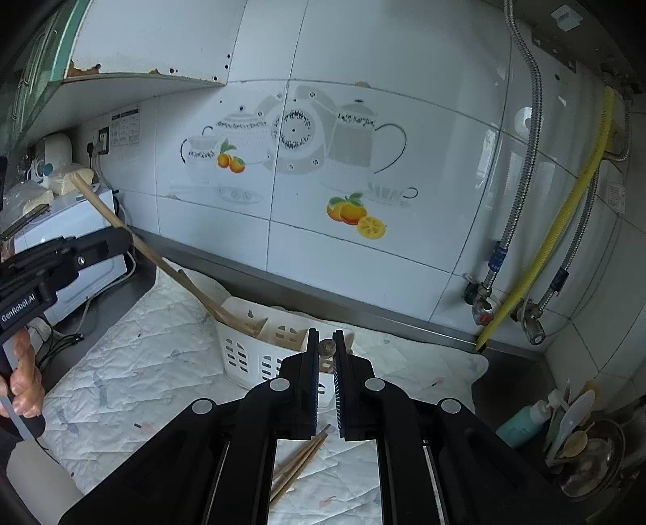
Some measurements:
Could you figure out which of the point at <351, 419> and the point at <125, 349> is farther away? the point at <125, 349>
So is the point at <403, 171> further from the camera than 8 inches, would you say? yes
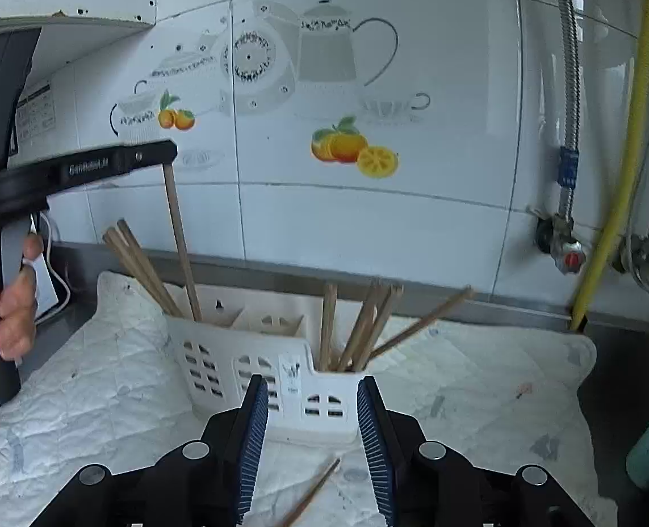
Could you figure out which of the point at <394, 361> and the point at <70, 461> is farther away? the point at <394, 361>
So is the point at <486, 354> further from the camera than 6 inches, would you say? yes
